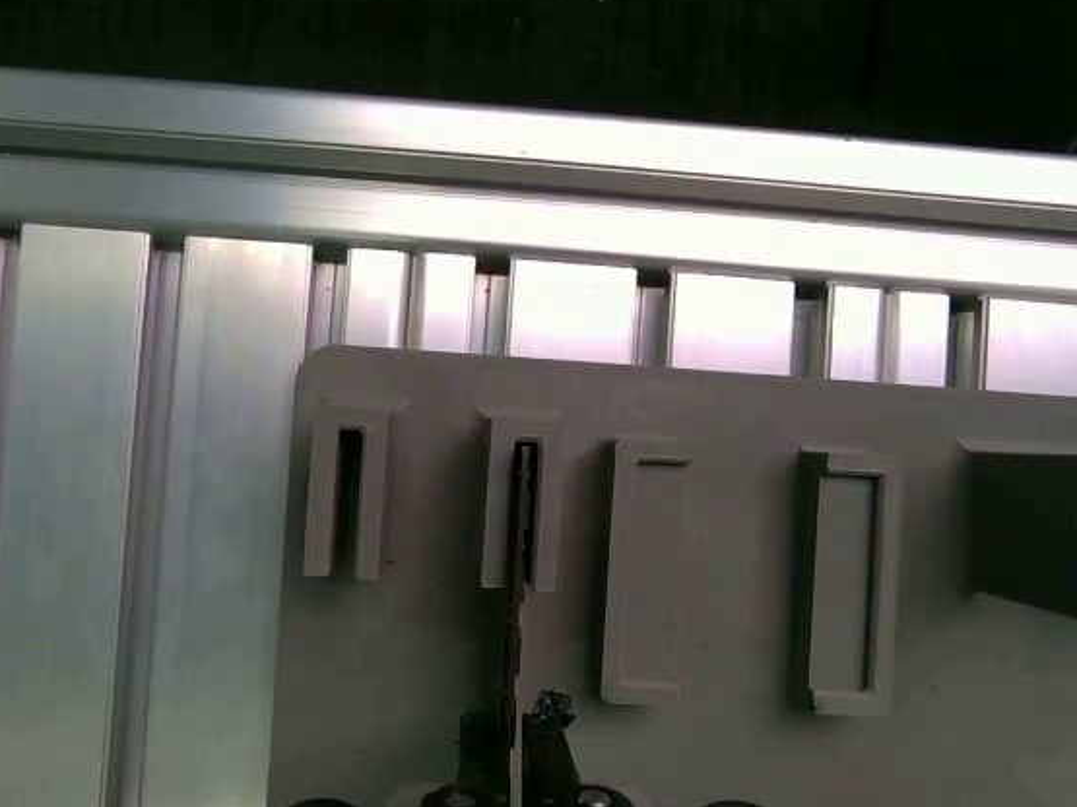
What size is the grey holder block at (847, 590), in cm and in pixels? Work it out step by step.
Physical size ≈ 5.8 cm
Edges: (844, 715), (852, 453)
Size in pixels = √((852 - 844)² + (715 - 453)²) = 262 px
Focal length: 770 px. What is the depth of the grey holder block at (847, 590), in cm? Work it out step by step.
Distance = focal length · physical size / size in pixels = 770 · 5.8 / 262 = 17.0 cm
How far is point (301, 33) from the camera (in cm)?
99.0
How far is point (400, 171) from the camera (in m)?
0.188
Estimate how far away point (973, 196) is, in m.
0.190
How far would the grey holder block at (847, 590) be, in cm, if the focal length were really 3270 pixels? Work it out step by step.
Distance = focal length · physical size / size in pixels = 3270 · 5.8 / 262 = 72.4 cm
